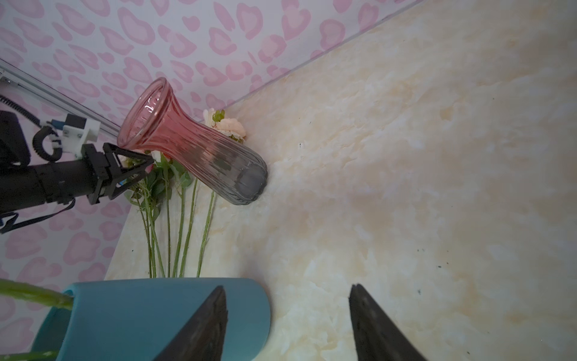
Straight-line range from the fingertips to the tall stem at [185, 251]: 419 mm.
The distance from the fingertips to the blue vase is 148 mm.
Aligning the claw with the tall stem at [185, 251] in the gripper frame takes 217 mm to the left and 237 mm down.
